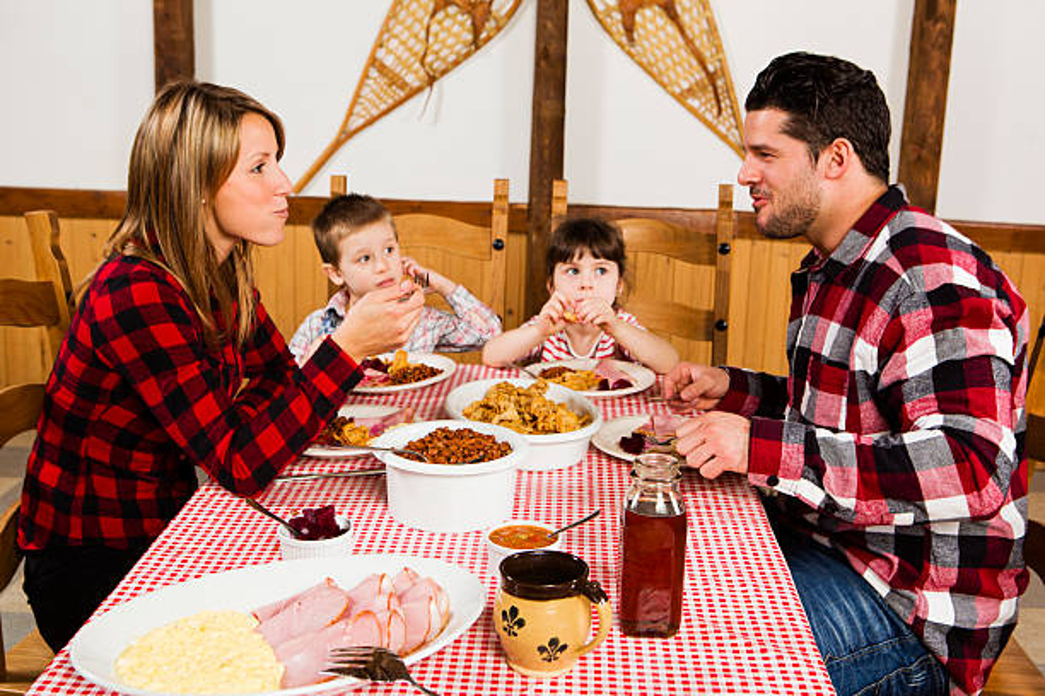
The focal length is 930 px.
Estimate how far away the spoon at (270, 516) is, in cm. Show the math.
Edges: (246, 498), (298, 535)
True size across the view ≈ 8.7 cm
Apparent size = sqrt((298 - 246)^2 + (535 - 498)^2) = 64 px
Distance from the camera = focal length * true size / apparent size = 930 * 8.7 / 64 = 126.4 cm
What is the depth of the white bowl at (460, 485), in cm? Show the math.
Edges: (376, 456), (526, 456)
True size across the view ≈ 20.2 cm
Apparent size = 526 - 376 = 150 px
Distance from the camera = focal length * true size / apparent size = 930 * 20.2 / 150 = 125.2 cm
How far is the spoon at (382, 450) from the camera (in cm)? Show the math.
Edges: (323, 444), (428, 458)
True size across the view ≈ 15.2 cm
Apparent size = sqrt((428 - 323)^2 + (458 - 444)^2) = 106 px
Distance from the camera = focal length * true size / apparent size = 930 * 15.2 / 106 = 133.4 cm
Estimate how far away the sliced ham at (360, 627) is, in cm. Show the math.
Edges: (345, 629), (382, 629)
True size across the view ≈ 3.6 cm
Apparent size = 382 - 345 = 37 px
Distance from the camera = focal length * true size / apparent size = 930 * 3.6 / 37 = 90.5 cm
